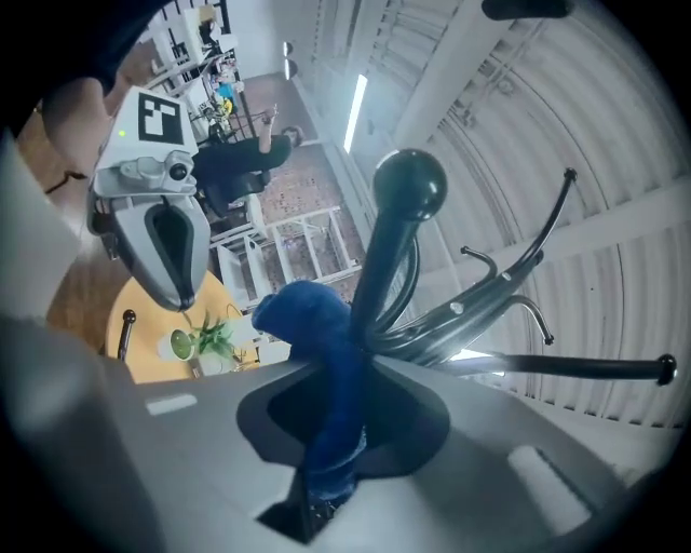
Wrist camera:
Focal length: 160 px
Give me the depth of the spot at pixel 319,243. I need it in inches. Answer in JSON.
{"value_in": 113.5}
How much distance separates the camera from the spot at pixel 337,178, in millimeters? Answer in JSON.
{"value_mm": 3125}
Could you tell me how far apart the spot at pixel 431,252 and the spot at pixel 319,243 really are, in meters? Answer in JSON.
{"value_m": 1.874}
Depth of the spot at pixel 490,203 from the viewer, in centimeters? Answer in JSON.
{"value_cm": 118.2}
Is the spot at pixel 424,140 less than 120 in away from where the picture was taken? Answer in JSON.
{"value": true}
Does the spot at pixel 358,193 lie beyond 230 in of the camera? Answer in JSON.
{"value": false}
